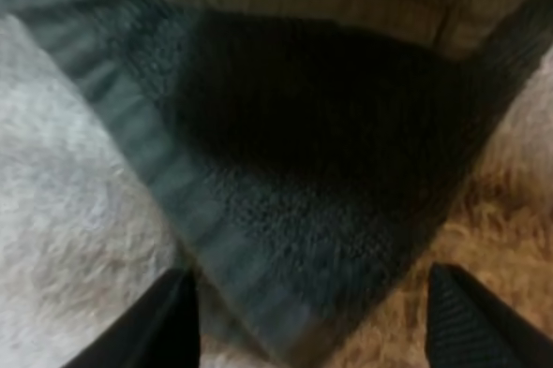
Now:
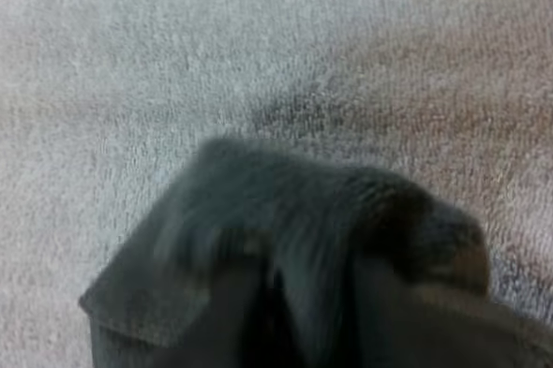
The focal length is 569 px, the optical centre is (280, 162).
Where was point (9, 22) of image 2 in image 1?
out of view
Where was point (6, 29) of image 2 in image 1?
out of view
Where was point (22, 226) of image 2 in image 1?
out of view
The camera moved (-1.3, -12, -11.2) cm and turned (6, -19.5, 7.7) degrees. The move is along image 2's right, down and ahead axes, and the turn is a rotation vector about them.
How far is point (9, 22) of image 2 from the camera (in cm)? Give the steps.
In image 1: out of view, so can't triangulate
Estimated depth ≈ 31.7 cm
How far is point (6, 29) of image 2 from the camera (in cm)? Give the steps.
In image 1: out of view, so can't triangulate
Estimated depth ≈ 31.8 cm
